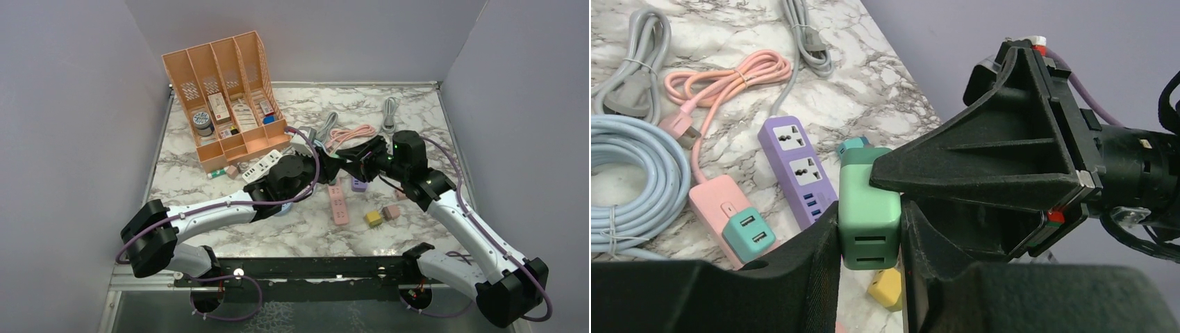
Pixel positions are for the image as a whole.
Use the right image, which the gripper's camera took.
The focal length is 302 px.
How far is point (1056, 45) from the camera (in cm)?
52.3
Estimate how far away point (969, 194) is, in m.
0.128
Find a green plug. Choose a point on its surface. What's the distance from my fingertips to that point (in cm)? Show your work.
Where the fingertips would meet: pixel (873, 207), depth ≈ 14.9 cm
Green plug: pixel (869, 215), depth ≈ 12.1 cm
Ahead = object depth − fingertip depth = 12.1 − 14.9 = -2.8 cm
Right of the fingertips ≈ 0.0 cm
Down from the fingertips ≈ 0.0 cm
Distance = √(ahead² + right² + down²) = √((-2.8)² + 0.0² + 0.0²) = 2.8 cm
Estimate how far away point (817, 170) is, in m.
0.384
